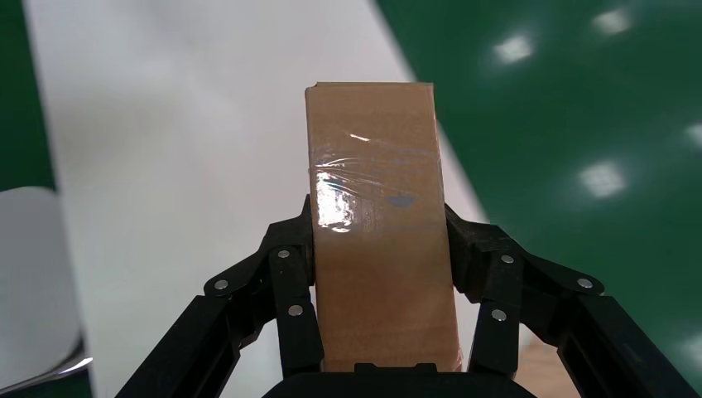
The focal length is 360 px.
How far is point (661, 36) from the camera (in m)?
0.731
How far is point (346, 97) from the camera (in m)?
0.149
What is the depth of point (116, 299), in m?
0.469
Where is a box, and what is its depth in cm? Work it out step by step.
Location: (376, 248)
Opposite edges: (314, 231), (444, 223)
Apparent size = sqrt((444 - 314)^2 + (231 - 223)^2) = 130 px
True size: about 5.2 cm
Distance = focal length * true size / apparent size = 360 * 5.2 / 130 = 14.4 cm
